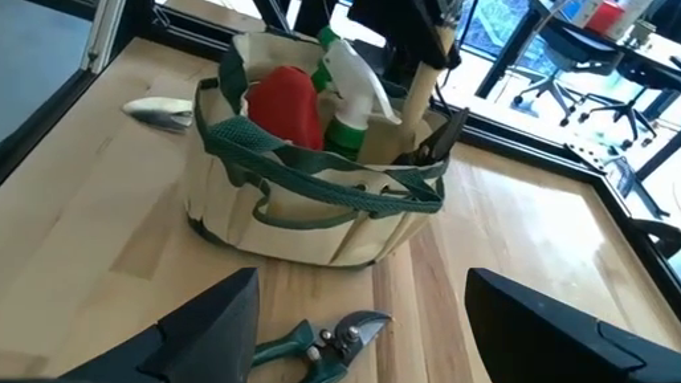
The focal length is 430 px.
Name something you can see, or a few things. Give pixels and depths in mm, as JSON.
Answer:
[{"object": "pruners", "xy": [310, 355], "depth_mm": 304}]

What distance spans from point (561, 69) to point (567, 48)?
0.263 m

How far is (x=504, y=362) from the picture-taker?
8.8 cm

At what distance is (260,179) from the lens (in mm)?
281

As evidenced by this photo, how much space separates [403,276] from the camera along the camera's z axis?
41.3cm

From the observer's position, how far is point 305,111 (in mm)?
307

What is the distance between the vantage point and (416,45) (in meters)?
0.323

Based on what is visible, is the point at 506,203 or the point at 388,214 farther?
the point at 506,203

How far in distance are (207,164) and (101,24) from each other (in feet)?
0.980

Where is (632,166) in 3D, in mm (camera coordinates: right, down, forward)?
(2184, -187, 3241)

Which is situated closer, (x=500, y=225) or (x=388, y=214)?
(x=388, y=214)

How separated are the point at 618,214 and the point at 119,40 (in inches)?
28.54

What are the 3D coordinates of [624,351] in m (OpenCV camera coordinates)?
(0.043, 0.024, 0.064)

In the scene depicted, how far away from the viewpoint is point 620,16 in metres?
2.076

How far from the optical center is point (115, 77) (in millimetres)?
472

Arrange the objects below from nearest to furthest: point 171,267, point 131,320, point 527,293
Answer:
1. point 527,293
2. point 131,320
3. point 171,267

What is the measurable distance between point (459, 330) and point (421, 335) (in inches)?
1.63

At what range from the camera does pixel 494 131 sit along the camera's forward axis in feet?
2.303
